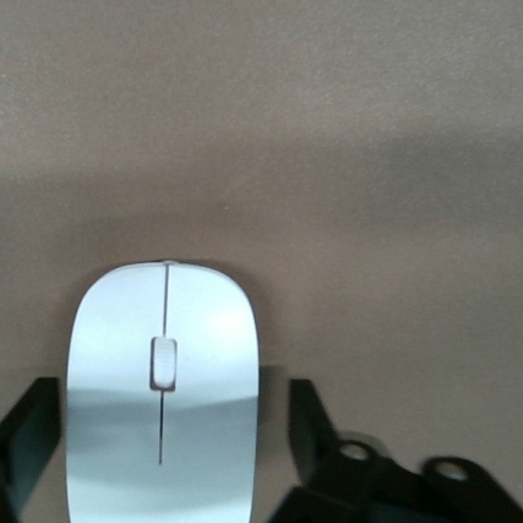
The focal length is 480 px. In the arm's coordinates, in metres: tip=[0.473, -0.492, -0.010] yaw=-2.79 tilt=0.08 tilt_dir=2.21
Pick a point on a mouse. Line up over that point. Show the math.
Mouse: pixel (163, 396)
Where the gripper would land: (173, 413)
Gap right in the picture: about 0.000 m
Gap up in the picture: about 0.022 m
Picture right, in the arm's axes = (cos(yaw), sin(yaw)) = (cos(-2.79), sin(-2.79)) = (-0.939, -0.344)
Picture up, in the arm's axes = (-sin(yaw), cos(yaw)) = (0.344, -0.939)
Move = gap right * picture right + gap up * picture up = 0.000 * (-0.939, -0.344) + 0.022 * (0.344, -0.939) = (0.008, -0.021) m
New position = tip + move = (0.473, -0.492) + (0.008, -0.021) = (0.481, -0.513) m
Length of the move = sqrt(0.008^2 + (-0.021)^2) = 0.022 m
Already lined up (within 0.02 m)? 0.022 >= 0.02, so no
